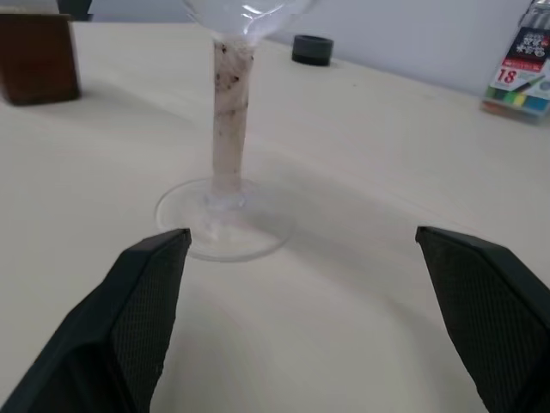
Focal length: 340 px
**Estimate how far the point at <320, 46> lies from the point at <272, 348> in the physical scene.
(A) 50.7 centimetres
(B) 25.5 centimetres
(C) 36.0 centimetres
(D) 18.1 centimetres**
(A)

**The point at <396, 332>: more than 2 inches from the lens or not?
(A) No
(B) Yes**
(B)

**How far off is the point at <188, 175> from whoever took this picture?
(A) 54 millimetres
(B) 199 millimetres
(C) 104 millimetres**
(B)

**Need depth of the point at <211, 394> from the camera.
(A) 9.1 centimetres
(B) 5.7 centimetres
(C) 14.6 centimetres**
(A)

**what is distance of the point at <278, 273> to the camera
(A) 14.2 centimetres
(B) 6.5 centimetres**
(A)

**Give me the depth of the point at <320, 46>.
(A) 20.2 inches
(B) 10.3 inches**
(A)

